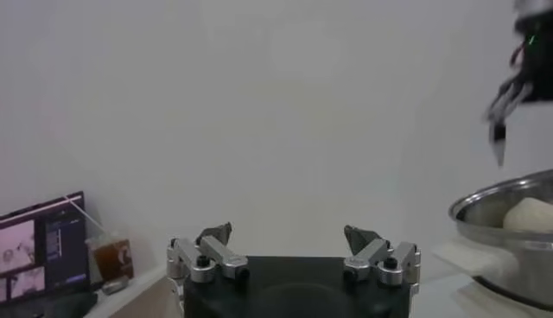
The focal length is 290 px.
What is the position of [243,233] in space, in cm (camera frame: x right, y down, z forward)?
(-8.8, 18.6, 72.2)

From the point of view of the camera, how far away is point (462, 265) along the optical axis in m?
0.292

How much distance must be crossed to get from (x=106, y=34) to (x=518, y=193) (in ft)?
3.254

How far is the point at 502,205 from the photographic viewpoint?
1.403 ft

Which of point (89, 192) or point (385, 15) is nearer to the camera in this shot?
point (385, 15)

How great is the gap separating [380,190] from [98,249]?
0.684 m

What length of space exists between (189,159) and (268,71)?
0.998ft

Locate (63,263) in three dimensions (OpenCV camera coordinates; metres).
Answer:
(-0.553, 0.267, 0.725)

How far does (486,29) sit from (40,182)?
1226 millimetres

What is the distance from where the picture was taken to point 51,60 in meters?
0.796

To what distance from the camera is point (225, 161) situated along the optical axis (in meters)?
0.729

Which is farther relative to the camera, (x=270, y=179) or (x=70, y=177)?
(x=70, y=177)

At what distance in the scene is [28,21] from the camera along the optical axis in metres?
0.802

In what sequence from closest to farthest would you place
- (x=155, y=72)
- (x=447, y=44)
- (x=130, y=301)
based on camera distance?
(x=130, y=301) → (x=447, y=44) → (x=155, y=72)

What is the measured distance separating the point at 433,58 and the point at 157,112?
0.704m

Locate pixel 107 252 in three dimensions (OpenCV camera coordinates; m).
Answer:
(-0.403, 0.218, 0.666)

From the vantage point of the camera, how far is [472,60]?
65.6 cm

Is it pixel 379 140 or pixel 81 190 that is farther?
pixel 81 190

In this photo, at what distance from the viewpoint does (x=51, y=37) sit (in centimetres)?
79.6

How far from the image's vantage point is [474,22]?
65.7 cm

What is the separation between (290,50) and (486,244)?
0.583 meters

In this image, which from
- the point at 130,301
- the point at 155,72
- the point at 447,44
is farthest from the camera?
the point at 155,72

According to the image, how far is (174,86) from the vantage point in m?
0.750
